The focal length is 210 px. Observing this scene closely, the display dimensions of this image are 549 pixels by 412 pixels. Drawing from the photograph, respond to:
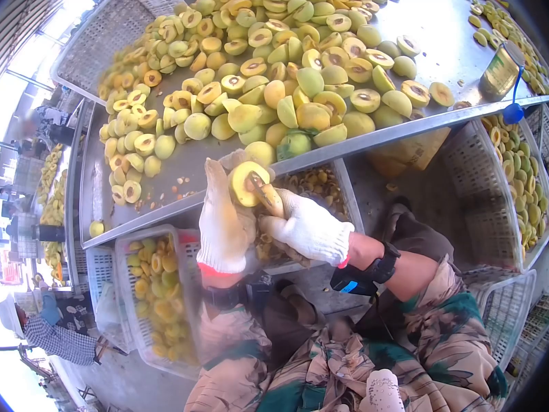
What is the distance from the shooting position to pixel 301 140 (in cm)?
32.7

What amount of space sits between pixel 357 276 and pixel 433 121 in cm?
27.9

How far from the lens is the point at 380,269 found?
223 millimetres

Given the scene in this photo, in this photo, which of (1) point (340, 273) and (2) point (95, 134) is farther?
(2) point (95, 134)

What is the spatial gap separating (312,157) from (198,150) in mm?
265

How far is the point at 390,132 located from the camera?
276 millimetres

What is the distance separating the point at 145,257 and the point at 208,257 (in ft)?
1.873

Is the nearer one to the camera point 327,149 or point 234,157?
point 234,157

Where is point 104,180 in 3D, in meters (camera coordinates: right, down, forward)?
(-0.570, -0.086, 0.538)

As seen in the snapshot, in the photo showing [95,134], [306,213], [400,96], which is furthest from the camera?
[95,134]

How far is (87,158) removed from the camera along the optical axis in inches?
21.86

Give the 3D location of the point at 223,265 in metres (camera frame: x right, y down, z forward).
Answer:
(-0.061, 0.073, 0.246)

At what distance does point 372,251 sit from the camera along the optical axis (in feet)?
0.727

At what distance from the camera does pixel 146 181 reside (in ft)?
1.559

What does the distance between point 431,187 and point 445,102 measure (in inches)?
16.77

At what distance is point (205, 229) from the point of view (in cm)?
24.3

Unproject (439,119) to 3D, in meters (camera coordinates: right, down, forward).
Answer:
(0.285, -0.144, 0.253)

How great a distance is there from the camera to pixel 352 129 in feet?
1.046

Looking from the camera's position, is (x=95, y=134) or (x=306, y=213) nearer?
(x=306, y=213)

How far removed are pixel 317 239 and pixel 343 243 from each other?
3.0cm

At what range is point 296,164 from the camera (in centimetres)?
31.6

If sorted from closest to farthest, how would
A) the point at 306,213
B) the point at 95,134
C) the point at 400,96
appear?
1. the point at 306,213
2. the point at 400,96
3. the point at 95,134

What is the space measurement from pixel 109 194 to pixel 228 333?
22.58 inches
